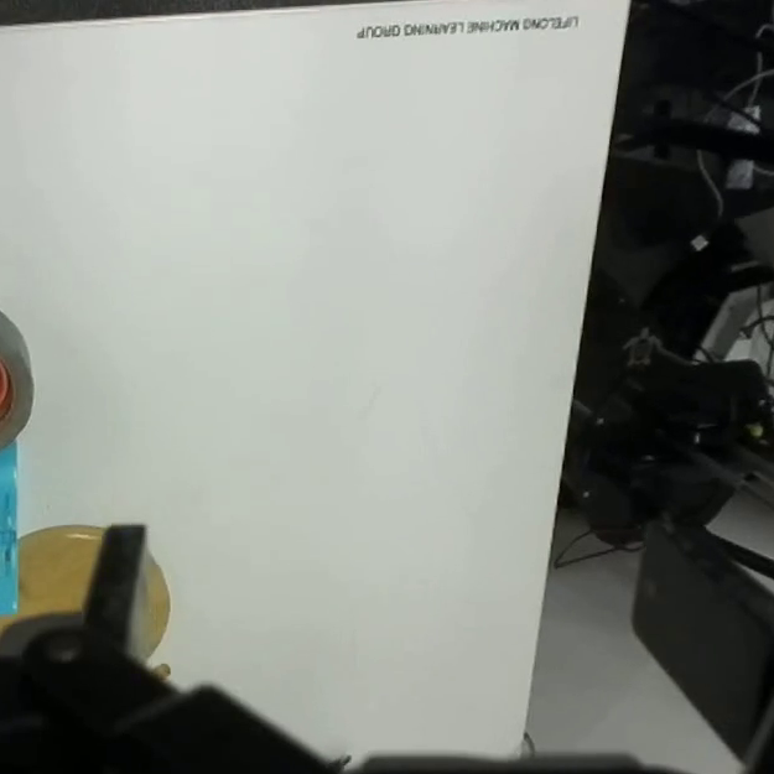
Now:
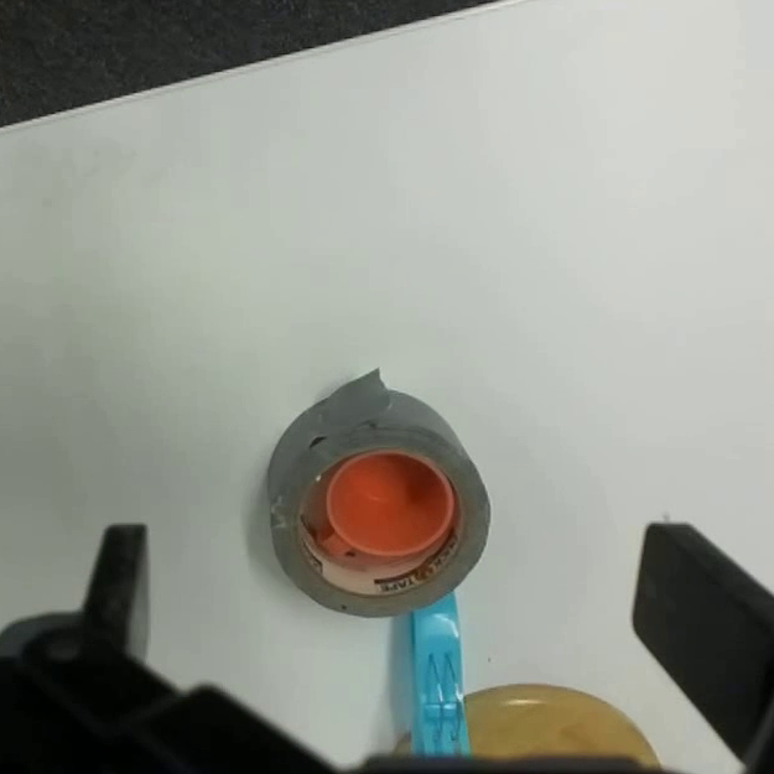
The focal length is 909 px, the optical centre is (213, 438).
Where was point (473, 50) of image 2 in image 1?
[29, 54]
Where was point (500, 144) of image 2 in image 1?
[50, 124]
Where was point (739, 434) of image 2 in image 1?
[217, 348]
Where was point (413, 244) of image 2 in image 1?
out of view
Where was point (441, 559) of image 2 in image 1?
[0, 423]
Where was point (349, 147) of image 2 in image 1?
out of view
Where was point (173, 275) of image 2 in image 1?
out of view
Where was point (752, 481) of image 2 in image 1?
[226, 382]
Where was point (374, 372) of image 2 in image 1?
out of view
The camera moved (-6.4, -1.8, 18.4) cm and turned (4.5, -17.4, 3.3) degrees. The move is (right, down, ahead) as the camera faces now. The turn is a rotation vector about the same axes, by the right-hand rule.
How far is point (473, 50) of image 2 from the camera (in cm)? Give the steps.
Same point in image 1: (29, 54)
Lens distortion: small
Corrected for the turn = (29, 54) rotated by (-4.5, 17.4, -3.3) degrees = (290, 145)
Shift in x = 290 - 473 = -183 px
Pixels from centre = 290 - 213 = 77 px
Depth = (focal length * move right - pixels from centre * move ahead) / shift = (909 * (-6.4) - 77 * 18.4) / (-183) = (-5817.6 - 1416.8) / (-183) = -7234.4 / (-183) = 39.5 cm
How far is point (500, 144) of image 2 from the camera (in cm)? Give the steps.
Same point in image 1: (50, 124)
Lens distortion: small
Corrected for the turn = (50, 124) rotated by (-4.5, 17.4, -3.3) degrees = (314, 207)
Shift in x = 314 - 500 = -186 px
Pixels from centre = 314 - 213 = 101 px
Depth = (focal length * move right - pixels from centre * move ahead) / shift = (909 * (-6.4) - 101 * 18.4) / (-186) = (-5817.6 - 1858.4) / (-186) = -7676 / (-186) = 41.3 cm
